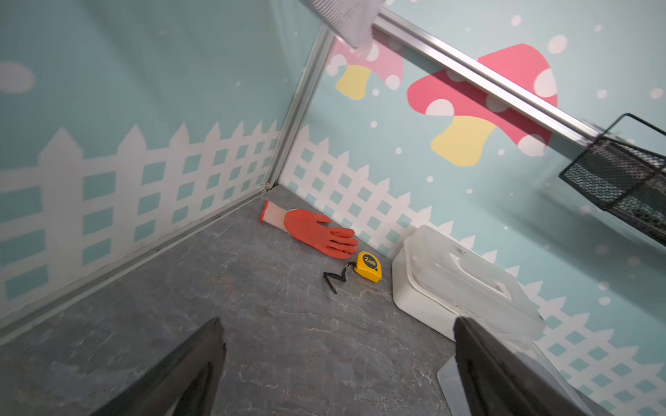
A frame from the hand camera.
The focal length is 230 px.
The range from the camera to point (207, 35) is 28.2 cm.
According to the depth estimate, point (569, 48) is 42.6 cm from the camera.
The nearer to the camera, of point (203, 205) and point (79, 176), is point (79, 176).
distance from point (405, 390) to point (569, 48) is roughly 62.3 cm
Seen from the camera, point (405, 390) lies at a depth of 33.9 cm.
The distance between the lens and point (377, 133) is 55.8 cm.
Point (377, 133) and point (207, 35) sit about 37.9 cm from each other.
